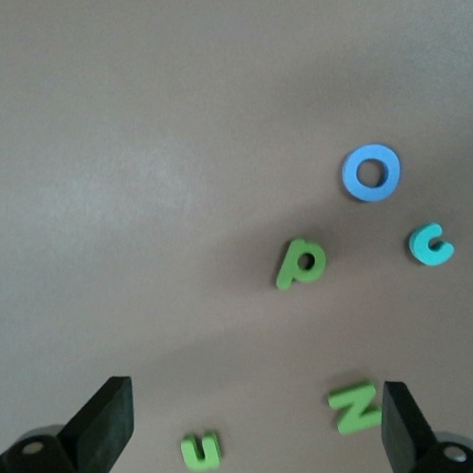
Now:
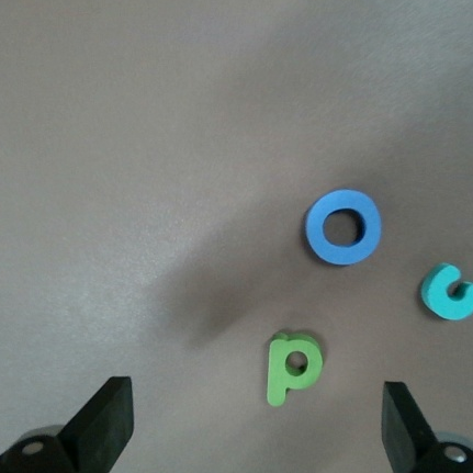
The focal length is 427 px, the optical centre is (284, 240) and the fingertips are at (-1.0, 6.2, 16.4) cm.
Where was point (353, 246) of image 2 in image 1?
[374, 188]
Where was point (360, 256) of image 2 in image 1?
[377, 197]
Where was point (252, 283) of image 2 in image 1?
[292, 194]
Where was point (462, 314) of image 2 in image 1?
[435, 262]
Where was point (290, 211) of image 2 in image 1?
[335, 149]
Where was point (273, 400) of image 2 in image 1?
[280, 284]
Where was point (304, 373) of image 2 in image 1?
[309, 270]
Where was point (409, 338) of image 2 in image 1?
[391, 270]
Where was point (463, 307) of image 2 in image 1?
[437, 258]
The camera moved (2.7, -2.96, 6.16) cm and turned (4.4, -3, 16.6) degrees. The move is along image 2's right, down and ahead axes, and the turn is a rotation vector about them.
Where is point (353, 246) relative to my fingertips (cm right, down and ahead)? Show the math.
In image 1: (374, 188)
Lens distortion: small
With the camera's turn undone = (374, 188) rotated by (-4.4, 3, -16.6) degrees = (382, 193)
Parallax in y = 193 - 246 = -53 px
Pixels from centre = 193 - 240 = -47 px
Depth = (focal length * move down - pixels from centre * move ahead) / parallax = (427 * (-2.96) - (-47) * 6.16) / (-53) = (-1263.92 - (-289.52)) / (-53) = -974.4 / (-53) = 18.4 cm
Right of the camera = (x - centre x) * depth / focal length = (353 - 284) * 18.4 / 427 = 3.0 cm
Down from the camera = (y - centre y) * depth / focal length = (246 - 240) * 18.4 / 427 = 0.3 cm
Offset = (right, down, depth) - fingertips = (3.0, 0.3, 18.4) - (-1.0, 6.2, 16.4) = (4.0, -5.9, 2.0) cm
Would the fingertips close on that exact spot? no
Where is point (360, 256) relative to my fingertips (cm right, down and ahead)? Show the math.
In image 1: (377, 197)
Lens distortion: small
With the camera's turn undone = (377, 197) rotated by (-4.4, 3, -16.6) degrees = (388, 201)
Parallax in y = 201 - 256 = -55 px
Pixels from centre = 201 - 240 = -39 px
Depth = (focal length * move down - pixels from centre * move ahead) / parallax = (427 * (-2.96) - (-39) * 6.16) / (-55) = (-1263.92 - (-240.24)) / (-55) = -1023.68 / (-55) = 18.6 cm
Right of the camera = (x - centre x) * depth / focal length = (360 - 284) * 18.6 / 427 = 3.3 cm
Down from the camera = (y - centre y) * depth / focal length = (256 - 240) * 18.6 / 427 = 0.7 cm
Offset = (right, down, depth) - fingertips = (3.3, 0.7, 18.6) - (-1.0, 6.2, 16.4) = (4.3, -5.5, 2.2) cm
Would the fingertips close on that exact spot? no
